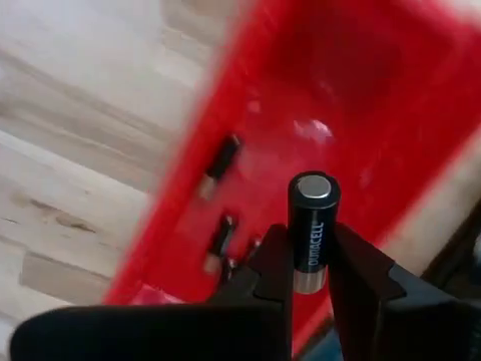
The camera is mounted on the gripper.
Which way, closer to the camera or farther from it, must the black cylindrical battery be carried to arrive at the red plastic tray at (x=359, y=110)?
farther
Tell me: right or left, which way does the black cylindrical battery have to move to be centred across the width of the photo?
left
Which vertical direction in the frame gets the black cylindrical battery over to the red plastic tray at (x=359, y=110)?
up
